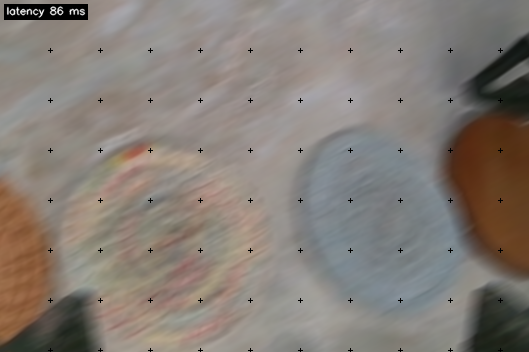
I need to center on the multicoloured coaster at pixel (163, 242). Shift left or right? left
